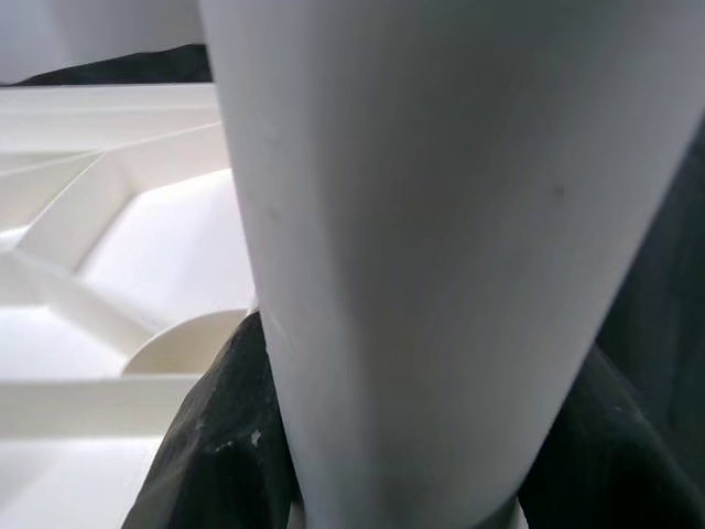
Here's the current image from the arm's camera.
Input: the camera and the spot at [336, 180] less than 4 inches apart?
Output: yes
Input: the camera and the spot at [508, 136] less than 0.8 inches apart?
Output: no
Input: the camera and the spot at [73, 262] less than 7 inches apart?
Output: no
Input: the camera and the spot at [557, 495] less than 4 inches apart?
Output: yes
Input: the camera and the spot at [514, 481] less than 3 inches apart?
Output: yes
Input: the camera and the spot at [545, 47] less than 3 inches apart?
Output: yes
